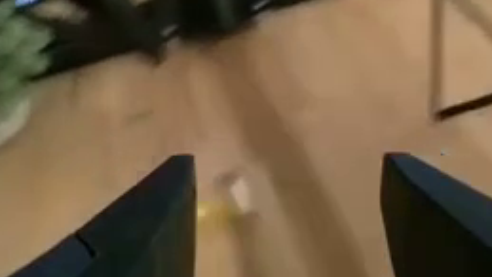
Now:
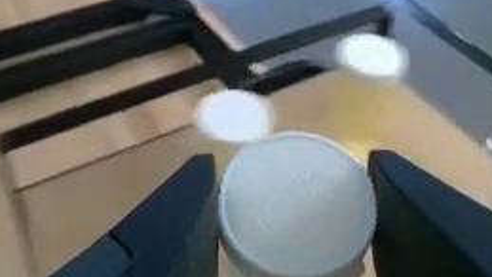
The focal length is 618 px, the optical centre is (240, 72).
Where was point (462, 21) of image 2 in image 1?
out of view
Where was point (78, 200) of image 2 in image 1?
out of view
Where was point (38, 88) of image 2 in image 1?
out of view
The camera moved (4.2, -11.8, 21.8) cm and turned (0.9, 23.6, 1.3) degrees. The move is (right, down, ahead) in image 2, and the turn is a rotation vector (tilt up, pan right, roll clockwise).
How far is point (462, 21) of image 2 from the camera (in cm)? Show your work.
Match in image 1: out of view, so can't triangulate
Depth by eye: about 215.9 cm
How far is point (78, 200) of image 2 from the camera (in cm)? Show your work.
Match in image 1: out of view, so can't triangulate
Depth by eye: about 25.5 cm
